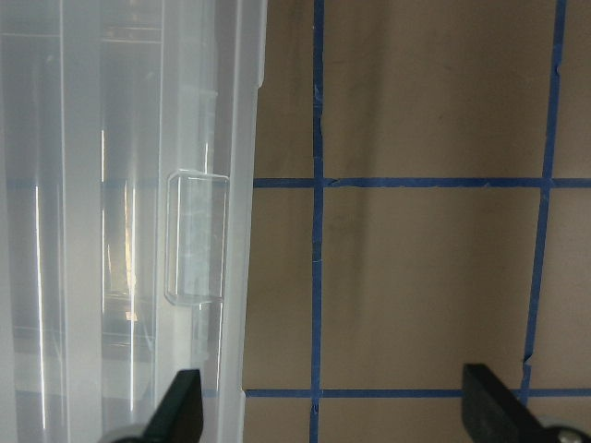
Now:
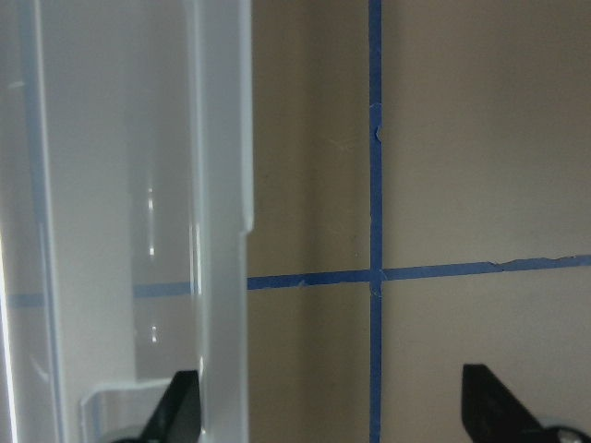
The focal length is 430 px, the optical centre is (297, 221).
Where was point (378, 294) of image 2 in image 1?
[546, 198]
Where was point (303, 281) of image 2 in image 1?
[488, 183]
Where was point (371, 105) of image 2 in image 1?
[554, 46]
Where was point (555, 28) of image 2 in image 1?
out of view
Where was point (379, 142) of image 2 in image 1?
[558, 76]
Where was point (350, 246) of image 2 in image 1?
[527, 158]
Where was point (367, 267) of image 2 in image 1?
[540, 176]
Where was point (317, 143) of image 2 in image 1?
[509, 75]
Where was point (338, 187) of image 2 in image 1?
[522, 111]
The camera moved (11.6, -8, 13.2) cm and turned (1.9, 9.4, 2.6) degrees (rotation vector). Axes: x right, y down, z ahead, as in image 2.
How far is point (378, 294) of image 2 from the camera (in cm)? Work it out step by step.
Match in image 1: (546, 198)
Lens distortion: small
With the camera's turn undone = (546, 198) rotated by (-1.9, -9.4, -2.6) degrees = (458, 205)
Parallax in y = 205 - 294 = -89 px
Pixels from centre = 205 - 221 = -16 px
Depth = (focal length × move down - pixels from centre × move ahead) / parallax = (430 × (-8) - (-16) × 13.2) / (-89) = (-3440 - (-211.2)) / (-89) = -3228.8 / (-89) = 36.3 cm
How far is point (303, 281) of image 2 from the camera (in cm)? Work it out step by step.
Match in image 1: (488, 183)
Lens distortion: small
With the camera's turn undone = (488, 183) rotated by (-1.9, -9.4, -2.6) degrees = (407, 192)
Parallax in x = 407 - 303 = 104 px
Pixels from centre = 407 - 297 = 110 px
Depth = (focal length × move right - pixels from centre × move ahead) / parallax = (430 × 11.6 - 110 × 13.2) / 104 = (4988 - 1452) / 104 = 3536 / 104 = 34.0 cm
